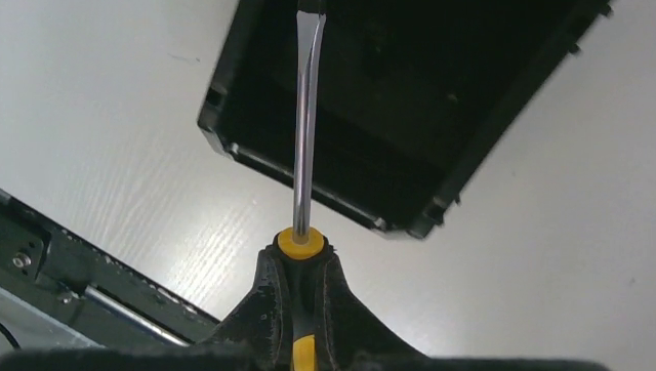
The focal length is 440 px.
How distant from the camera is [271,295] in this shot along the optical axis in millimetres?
99

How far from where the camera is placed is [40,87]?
29.8cm

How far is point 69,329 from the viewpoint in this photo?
0.423m

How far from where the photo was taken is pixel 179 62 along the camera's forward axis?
0.271 metres

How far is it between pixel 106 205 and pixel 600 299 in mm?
368

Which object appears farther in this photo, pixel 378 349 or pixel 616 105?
pixel 616 105

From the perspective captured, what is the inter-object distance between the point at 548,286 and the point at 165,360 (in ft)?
1.058

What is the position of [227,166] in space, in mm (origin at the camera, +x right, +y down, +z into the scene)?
(-70, -13, 303)

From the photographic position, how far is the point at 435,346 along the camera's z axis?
0.353 meters

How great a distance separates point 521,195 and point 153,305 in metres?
0.313

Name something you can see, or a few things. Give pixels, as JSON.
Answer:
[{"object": "slim yellow-handled metal screwdriver", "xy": [305, 115]}]

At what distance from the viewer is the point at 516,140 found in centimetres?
25.9

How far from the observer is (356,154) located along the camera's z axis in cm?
27.1

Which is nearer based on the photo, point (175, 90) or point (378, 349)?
point (378, 349)

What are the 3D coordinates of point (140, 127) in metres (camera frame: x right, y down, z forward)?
(-0.129, -0.040, 0.300)

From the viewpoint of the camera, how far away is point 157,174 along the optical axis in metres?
0.317

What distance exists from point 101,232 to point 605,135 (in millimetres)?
362

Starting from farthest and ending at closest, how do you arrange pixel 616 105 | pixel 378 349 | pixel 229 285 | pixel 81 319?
pixel 81 319 > pixel 229 285 > pixel 616 105 > pixel 378 349
